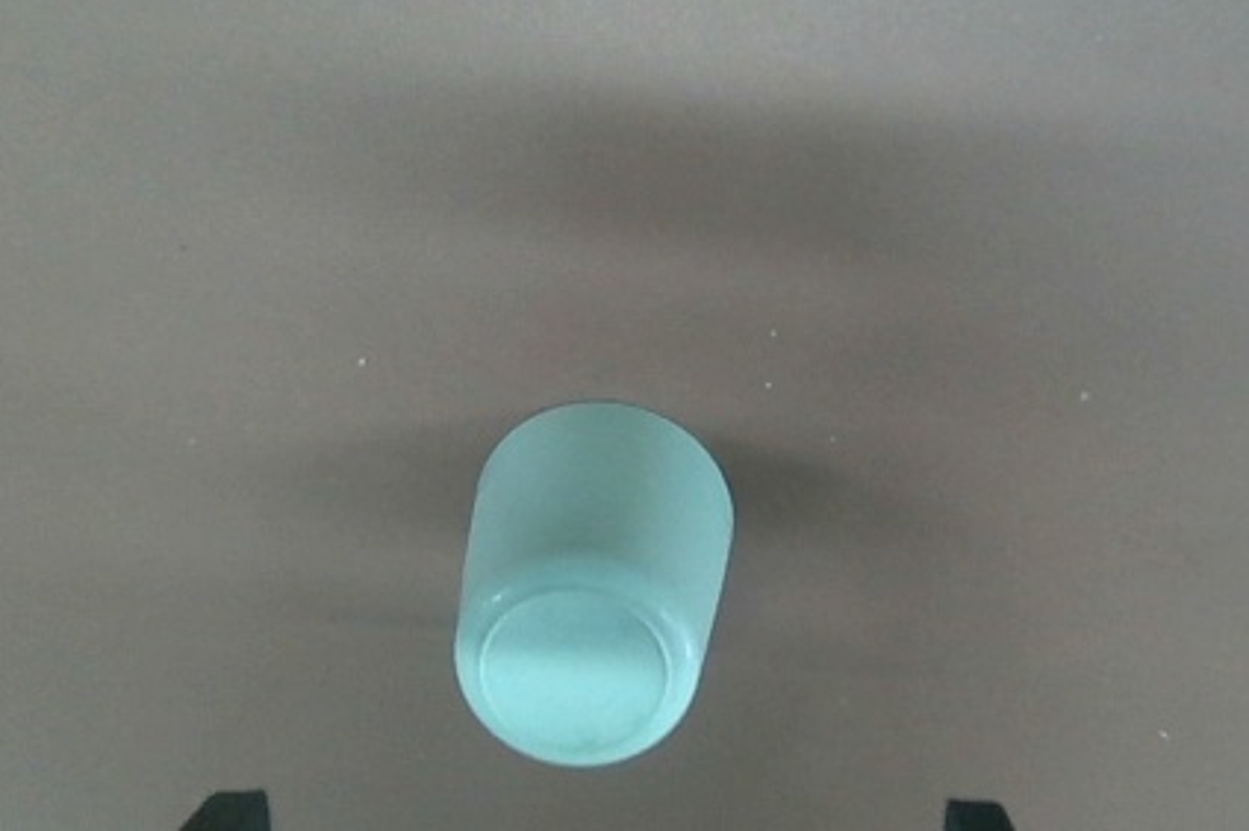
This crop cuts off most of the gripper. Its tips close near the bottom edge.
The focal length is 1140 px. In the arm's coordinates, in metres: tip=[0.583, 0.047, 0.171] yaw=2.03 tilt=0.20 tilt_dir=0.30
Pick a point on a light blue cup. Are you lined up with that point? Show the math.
Light blue cup: pixel (599, 552)
Where the gripper would land: (663, 473)
Gap right in the picture ≈ -0.013 m
Gap up in the picture ≈ -0.004 m
Picture right, in the arm's axes = (cos(yaw), sin(yaw)) = (cos(2.03), sin(2.03)) = (-0.443, 0.896)
Picture up, in the arm's axes = (-sin(yaw), cos(yaw)) = (-0.896, -0.443)
Move = gap right * picture right + gap up * picture up = -0.013 * (-0.443, 0.896) + (-0.004) * (-0.896, -0.443) = (0.009, -0.010) m
New position = tip + move = (0.583, 0.047) + (0.009, -0.010) = (0.592, 0.037) m
Length of the move = sqrt(0.009^2 + (-0.010)^2) = 0.013 m
Lined up (within 0.02 m)? 0.013 < 0.02, so yes
